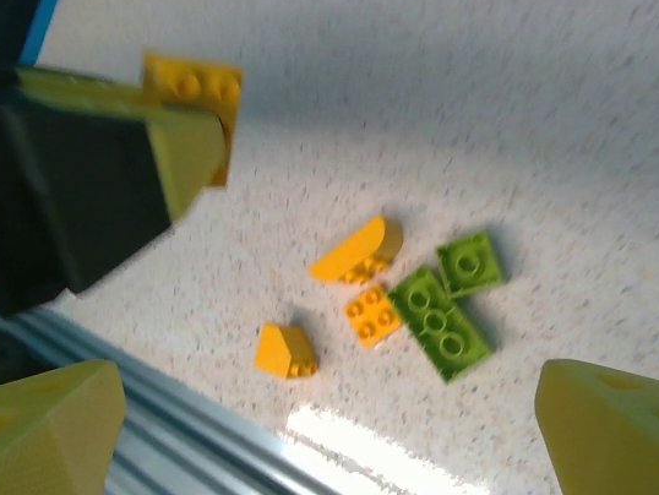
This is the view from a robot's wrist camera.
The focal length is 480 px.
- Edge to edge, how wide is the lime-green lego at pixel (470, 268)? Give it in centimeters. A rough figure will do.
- About 3cm across.
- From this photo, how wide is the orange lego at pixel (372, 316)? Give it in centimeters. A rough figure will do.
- 3cm, roughly.
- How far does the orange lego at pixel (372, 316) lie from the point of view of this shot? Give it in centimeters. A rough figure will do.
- Roughly 31cm from the viewpoint.
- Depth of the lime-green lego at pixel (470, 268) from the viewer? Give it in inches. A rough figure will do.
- 11in.
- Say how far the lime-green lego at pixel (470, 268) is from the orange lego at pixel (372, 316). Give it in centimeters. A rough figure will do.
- Best guess: 7cm.
